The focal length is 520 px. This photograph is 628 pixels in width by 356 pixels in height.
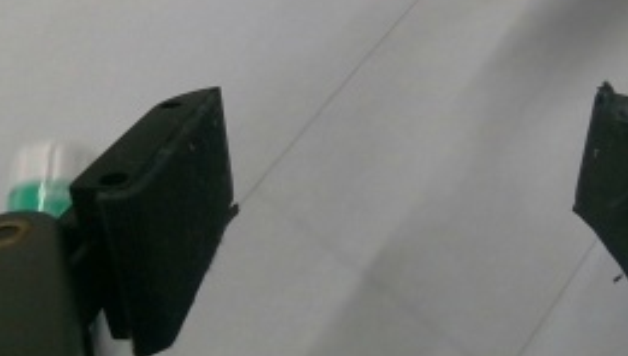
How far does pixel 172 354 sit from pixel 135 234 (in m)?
0.092

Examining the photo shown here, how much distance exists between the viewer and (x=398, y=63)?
173mm

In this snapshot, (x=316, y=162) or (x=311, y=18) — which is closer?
(x=316, y=162)

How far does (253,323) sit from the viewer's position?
15.4cm

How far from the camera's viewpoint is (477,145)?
15.4 centimetres

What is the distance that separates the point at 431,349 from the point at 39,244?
0.099 metres

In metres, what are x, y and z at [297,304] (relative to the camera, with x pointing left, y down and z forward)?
(0.004, 0.036, 0.152)

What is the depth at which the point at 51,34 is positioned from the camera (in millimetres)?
228

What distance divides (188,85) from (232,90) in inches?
0.71

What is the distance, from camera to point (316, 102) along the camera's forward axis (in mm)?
176

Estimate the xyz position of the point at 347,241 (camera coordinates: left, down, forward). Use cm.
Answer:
(-1.0, 1.9, 15.5)

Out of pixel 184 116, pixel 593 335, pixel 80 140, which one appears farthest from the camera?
pixel 80 140

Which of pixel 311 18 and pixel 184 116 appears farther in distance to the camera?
pixel 311 18

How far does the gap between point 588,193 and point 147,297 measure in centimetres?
8.6

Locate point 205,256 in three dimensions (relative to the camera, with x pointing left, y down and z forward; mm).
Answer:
(20, 15, 101)

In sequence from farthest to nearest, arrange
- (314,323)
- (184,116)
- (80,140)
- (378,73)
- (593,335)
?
(80,140), (378,73), (314,323), (593,335), (184,116)

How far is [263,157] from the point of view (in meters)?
0.174

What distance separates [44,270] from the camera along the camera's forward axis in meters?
0.070

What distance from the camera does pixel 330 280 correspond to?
0.152 metres

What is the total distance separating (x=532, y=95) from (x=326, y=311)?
0.296 feet

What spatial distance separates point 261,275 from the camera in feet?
0.521

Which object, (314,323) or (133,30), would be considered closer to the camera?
(314,323)

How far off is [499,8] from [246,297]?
12.4 cm
